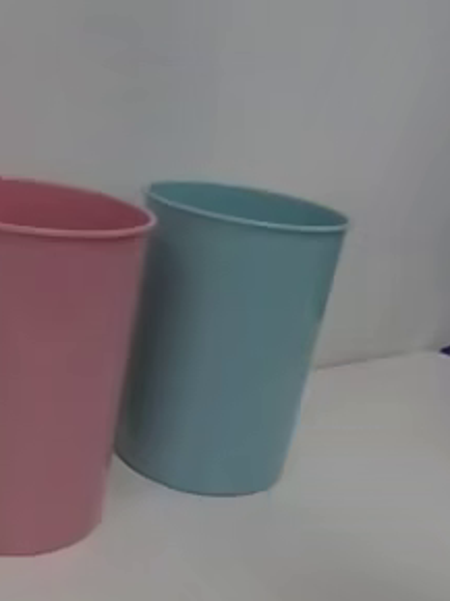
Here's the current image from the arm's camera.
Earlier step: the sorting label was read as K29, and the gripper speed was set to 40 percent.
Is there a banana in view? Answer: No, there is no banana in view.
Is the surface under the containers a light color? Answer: Yes, the surface is white.
Depth comparison between the light blue bin seen at column 231, row 342 and the pink bin seen at column 13, row 371: which is farther? Reply in plain English. Answer: The light blue bin.
How far away from the viewer does the point at column 442, row 23 sit? Reply in plain English. Answer: Estimated at 88.2 cm.
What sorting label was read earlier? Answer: The sorting label was K29.
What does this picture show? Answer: A pink bin and a blue-green bin stand next to each other on a white surface in front of a pale wall.
